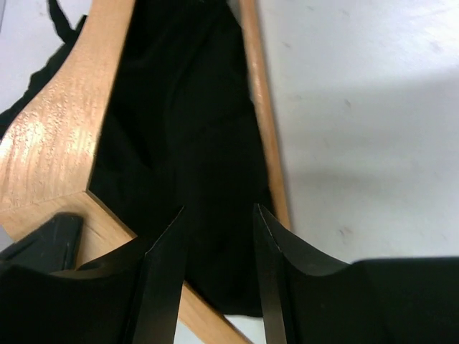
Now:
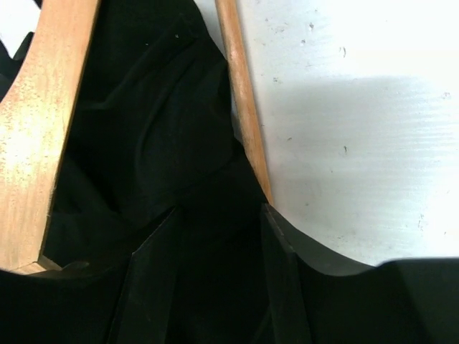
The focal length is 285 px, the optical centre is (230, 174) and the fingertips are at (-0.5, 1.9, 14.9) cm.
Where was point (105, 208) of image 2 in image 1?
[140, 165]
